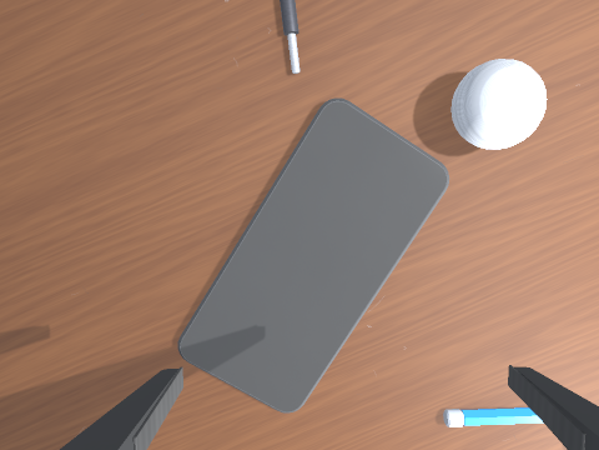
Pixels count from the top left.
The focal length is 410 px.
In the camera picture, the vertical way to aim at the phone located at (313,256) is up.
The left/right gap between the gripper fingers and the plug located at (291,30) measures 0.017 m left.
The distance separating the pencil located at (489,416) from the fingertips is 0.166 m.
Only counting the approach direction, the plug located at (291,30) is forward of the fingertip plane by 0.102 m.
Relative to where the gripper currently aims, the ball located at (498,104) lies 0.070 m right and 0.080 m up.
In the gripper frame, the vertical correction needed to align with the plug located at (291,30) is 0.118 m up.
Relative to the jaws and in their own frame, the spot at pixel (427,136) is 0.051 m right, 0.071 m up and 0.113 m forward.
